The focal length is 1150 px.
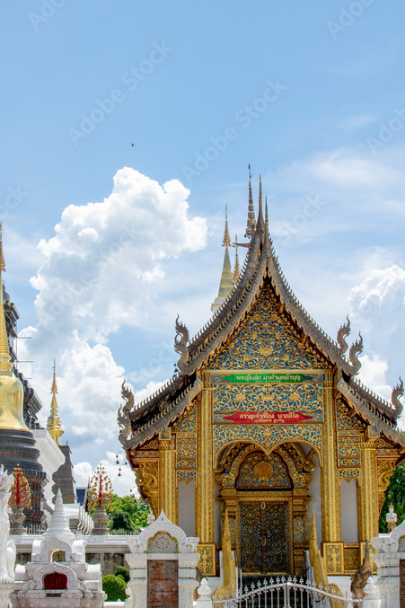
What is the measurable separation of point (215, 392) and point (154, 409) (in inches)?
58.9

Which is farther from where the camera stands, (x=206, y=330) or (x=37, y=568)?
(x=206, y=330)

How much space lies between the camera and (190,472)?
2514cm

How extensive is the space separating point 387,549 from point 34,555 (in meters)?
5.95

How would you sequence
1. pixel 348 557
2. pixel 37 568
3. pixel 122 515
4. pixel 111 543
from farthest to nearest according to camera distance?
1. pixel 122 515
2. pixel 111 543
3. pixel 348 557
4. pixel 37 568

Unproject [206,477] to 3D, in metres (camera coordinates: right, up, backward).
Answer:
(0.10, -3.75, -24.98)

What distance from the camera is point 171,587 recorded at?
19.3 m

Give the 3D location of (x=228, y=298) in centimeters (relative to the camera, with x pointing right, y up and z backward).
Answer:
(58, 12, -2577)

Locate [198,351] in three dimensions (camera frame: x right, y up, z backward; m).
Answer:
(-0.10, -1.05, -25.40)

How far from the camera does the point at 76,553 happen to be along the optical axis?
62.4ft

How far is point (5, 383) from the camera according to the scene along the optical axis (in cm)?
4892

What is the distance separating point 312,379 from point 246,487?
3.23 m

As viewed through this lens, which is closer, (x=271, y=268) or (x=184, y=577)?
(x=184, y=577)

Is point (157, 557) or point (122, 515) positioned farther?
point (122, 515)

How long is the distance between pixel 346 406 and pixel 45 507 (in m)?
29.8

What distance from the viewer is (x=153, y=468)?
2524 cm

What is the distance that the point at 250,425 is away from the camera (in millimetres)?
25218

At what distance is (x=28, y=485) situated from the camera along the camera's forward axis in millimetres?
43545

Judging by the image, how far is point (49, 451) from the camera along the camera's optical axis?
5722 centimetres

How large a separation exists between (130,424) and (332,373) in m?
4.60

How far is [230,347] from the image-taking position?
84.4ft

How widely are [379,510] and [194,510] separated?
4.03m

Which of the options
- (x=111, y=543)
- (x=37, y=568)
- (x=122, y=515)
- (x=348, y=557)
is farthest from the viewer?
(x=122, y=515)
